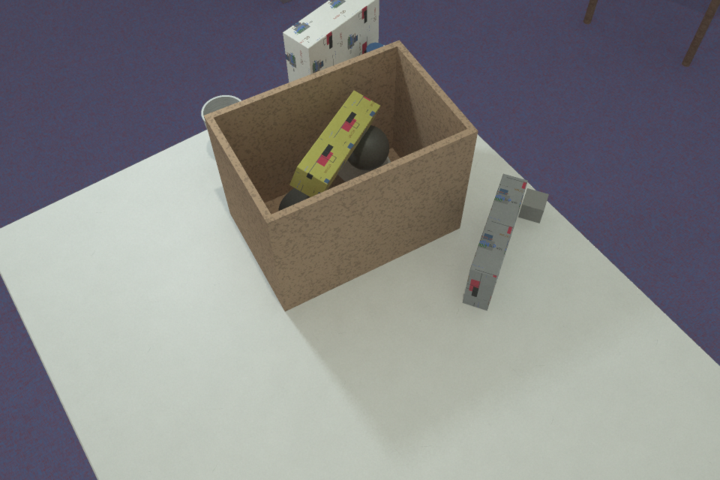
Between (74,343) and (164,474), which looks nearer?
(164,474)

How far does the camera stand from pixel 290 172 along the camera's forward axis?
111.2cm

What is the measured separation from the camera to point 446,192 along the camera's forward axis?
1.007 meters

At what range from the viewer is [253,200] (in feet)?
2.850

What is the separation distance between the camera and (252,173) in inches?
42.12

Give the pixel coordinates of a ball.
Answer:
(370, 150)

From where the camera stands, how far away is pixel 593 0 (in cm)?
254.8

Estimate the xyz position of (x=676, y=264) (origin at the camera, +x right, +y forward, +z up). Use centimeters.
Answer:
(90.4, 205.4, -7.0)

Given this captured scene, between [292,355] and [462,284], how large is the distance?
0.269m

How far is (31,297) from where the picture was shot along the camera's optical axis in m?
1.049

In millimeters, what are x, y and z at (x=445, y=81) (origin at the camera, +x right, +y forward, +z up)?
(293, 2475, 547)

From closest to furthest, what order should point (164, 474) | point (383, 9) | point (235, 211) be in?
point (164, 474) → point (235, 211) → point (383, 9)

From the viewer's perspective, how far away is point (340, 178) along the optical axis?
3.818 feet

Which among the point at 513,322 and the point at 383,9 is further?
the point at 383,9

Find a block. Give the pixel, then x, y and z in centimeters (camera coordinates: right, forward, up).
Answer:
(533, 205), at (26.4, 109.2, 5.2)

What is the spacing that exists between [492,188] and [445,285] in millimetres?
199

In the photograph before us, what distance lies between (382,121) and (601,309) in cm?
43.5

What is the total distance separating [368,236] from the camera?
99.1 centimetres

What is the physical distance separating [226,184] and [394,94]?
0.290 meters
